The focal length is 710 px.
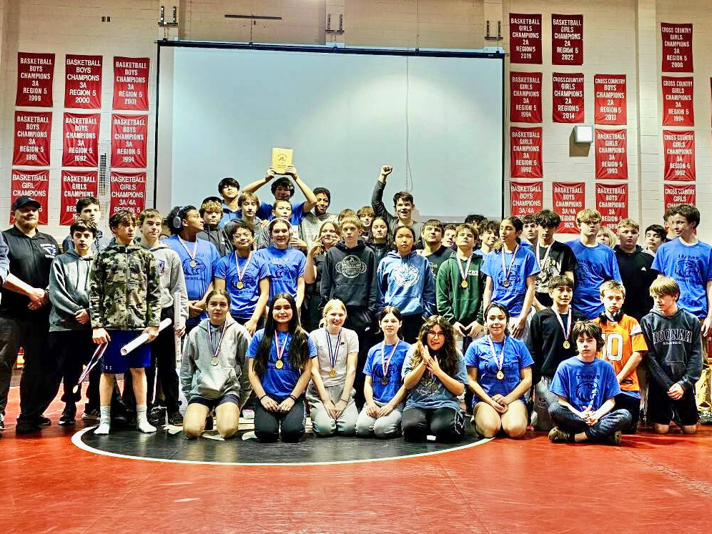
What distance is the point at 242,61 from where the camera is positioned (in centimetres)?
1211

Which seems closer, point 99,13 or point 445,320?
point 445,320

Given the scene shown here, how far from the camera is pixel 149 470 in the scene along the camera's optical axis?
415cm

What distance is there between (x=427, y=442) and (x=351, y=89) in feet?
27.3

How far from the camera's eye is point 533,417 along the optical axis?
5656 millimetres

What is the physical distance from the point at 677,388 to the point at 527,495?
243cm

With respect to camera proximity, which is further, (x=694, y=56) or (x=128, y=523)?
(x=694, y=56)

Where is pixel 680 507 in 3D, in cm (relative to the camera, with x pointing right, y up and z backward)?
(148, -110, -311)

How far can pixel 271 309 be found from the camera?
5.99m

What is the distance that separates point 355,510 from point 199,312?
3464 mm

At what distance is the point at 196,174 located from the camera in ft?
39.1

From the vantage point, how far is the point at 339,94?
40.0ft

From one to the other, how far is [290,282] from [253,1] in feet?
26.7

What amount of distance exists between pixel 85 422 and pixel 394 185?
22.6ft

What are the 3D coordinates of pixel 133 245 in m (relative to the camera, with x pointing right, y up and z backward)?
(-1.72, 0.17, -5.71)

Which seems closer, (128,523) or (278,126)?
(128,523)

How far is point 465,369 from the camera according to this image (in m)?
5.43

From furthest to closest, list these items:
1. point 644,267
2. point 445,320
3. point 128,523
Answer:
1. point 644,267
2. point 445,320
3. point 128,523

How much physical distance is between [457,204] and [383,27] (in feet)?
11.9

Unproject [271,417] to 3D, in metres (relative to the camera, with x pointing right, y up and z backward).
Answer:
(-0.61, -1.10, -5.29)

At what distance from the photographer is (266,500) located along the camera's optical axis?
133 inches

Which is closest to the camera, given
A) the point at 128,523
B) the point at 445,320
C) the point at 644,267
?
the point at 128,523

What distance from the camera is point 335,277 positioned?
6300 millimetres
